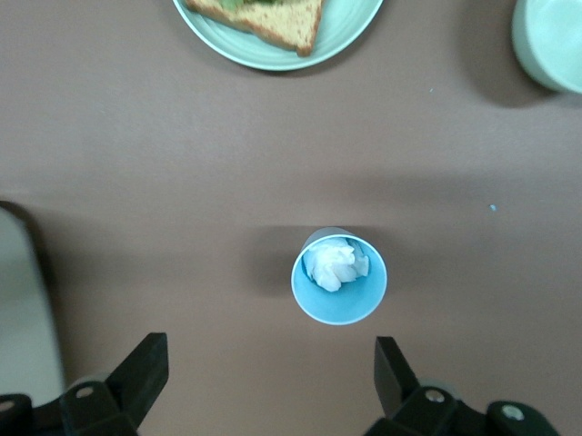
After a horizontal flip of this photo, the cup would be on which side of the gripper: right or left?

left

After a horizontal flip of this photo, the cup would be on which side of the gripper: left or right?

left

